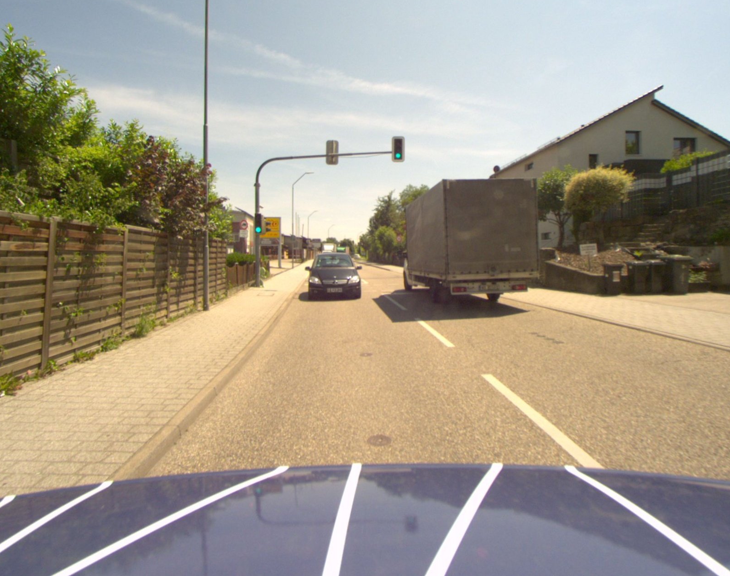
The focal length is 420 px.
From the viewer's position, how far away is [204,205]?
981 cm

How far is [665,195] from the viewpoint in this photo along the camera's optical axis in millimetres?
16831

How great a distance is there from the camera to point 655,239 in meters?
15.6

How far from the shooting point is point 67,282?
5.17 m

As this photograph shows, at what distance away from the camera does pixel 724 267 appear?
1246cm

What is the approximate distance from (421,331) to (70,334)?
19.9 ft

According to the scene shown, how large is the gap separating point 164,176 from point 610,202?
15.2m

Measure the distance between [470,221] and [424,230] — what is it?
111 inches

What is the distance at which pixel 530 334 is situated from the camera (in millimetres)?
8282

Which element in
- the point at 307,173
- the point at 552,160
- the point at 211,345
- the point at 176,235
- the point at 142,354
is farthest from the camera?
the point at 307,173

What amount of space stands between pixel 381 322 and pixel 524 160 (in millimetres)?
22478

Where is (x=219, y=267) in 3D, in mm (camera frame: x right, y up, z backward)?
(-4344, 640, -12266)

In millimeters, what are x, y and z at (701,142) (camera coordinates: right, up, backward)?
(20509, 8916, -25157)

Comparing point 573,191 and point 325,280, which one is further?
point 573,191

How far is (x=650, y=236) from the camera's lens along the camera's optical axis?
16.1 metres

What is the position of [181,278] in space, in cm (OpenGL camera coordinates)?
(-407, 22, -912)

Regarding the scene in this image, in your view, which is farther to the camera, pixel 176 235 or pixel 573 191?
pixel 573 191

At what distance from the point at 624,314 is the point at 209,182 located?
10.6m

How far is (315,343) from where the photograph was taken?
7.90 m

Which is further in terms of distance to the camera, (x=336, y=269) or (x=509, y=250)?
(x=336, y=269)

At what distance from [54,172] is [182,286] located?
336cm

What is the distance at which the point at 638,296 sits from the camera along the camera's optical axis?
11922 mm

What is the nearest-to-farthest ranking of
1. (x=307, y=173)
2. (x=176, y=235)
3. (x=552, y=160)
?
(x=176, y=235) < (x=552, y=160) < (x=307, y=173)
